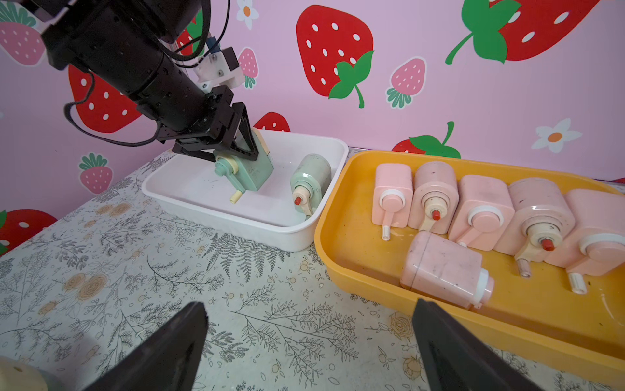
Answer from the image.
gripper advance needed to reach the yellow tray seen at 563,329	90 millimetres
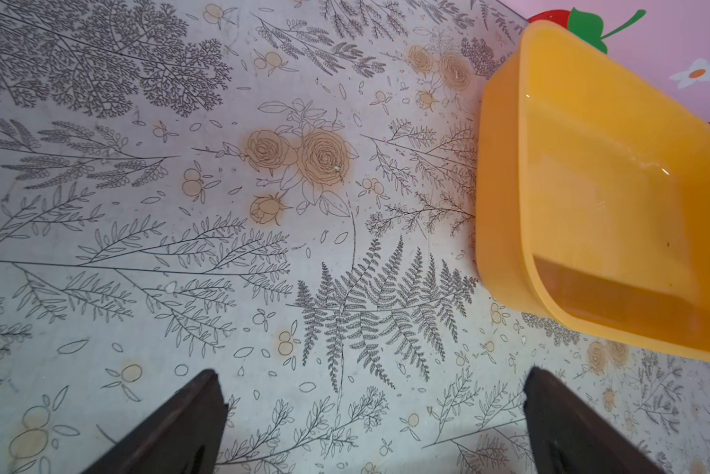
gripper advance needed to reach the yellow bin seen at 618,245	235 millimetres
